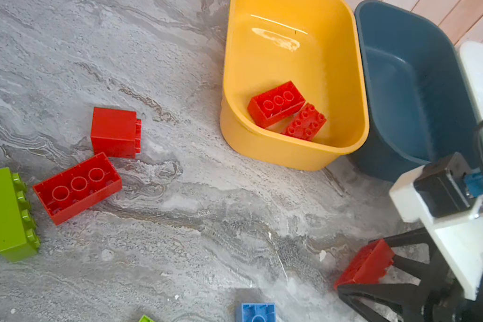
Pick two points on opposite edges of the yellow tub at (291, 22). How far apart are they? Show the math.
True size ≈ 16.6 cm
Opposite edges: (225, 61), (362, 74)
Size in the image = √((362 - 225)² + (74 - 61)²) = 138 px
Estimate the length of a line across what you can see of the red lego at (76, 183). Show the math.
True size ≈ 3.7 cm
Opposite edges: (68, 169), (90, 207)
Size in the image = √((90 - 68)² + (207 - 169)²) = 44 px
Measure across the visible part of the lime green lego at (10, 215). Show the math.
True size ≈ 6.9 cm
Opposite edges: (0, 169), (21, 259)
Size in the image = √((21 - 0)² + (259 - 169)²) = 92 px
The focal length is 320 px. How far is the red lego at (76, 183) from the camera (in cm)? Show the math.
Distance from the camera = focal length × true size / size in the image = 320 × 3.7 / 44 = 26.9 cm
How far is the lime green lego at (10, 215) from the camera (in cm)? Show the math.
Distance from the camera = focal length × true size / size in the image = 320 × 6.9 / 92 = 24.0 cm
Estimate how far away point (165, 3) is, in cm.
41.3
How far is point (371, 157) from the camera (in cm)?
36.8
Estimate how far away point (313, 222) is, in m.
0.352
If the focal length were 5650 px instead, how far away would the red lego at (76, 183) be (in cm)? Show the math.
Distance from the camera = focal length × true size / size in the image = 5650 × 3.7 / 44 = 475.1 cm
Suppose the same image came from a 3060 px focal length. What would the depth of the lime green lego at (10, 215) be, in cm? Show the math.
Distance from the camera = focal length × true size / size in the image = 3060 × 6.9 / 92 = 229.5 cm
